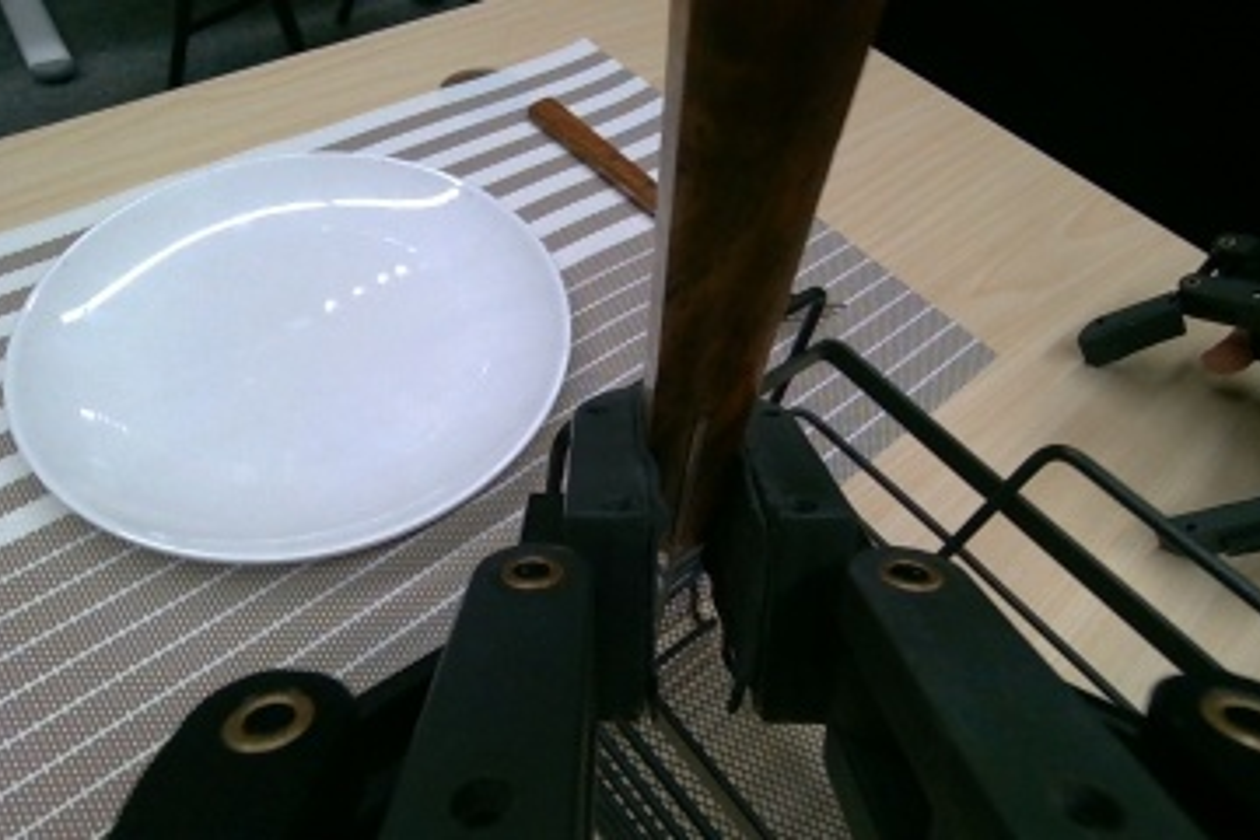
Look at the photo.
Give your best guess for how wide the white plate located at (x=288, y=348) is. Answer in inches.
7.7 inches wide.
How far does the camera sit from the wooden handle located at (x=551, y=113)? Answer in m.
About 0.396 metres.
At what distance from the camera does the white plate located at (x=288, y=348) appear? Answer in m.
That's 0.296 metres.
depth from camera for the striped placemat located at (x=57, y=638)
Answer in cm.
22.9 centimetres, roughly.
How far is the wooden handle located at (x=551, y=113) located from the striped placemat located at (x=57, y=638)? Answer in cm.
roughly 31.2 centimetres
